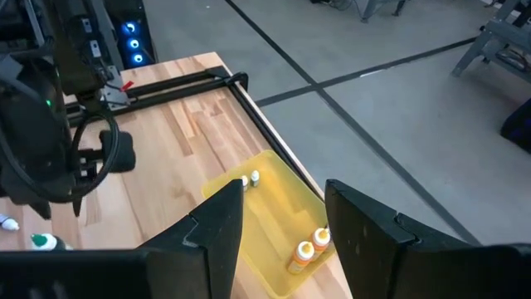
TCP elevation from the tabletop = 44.7 centimetres
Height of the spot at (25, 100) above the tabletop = 37.9 centimetres
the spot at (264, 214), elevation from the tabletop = 0.0 centimetres
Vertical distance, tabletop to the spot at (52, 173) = 30.2 centimetres
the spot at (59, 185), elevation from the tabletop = 28.6 centimetres
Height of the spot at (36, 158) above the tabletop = 32.5 centimetres
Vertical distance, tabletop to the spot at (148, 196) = 0.0 centimetres
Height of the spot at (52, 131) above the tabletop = 34.6 centimetres
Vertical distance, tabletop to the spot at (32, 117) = 36.5 centimetres
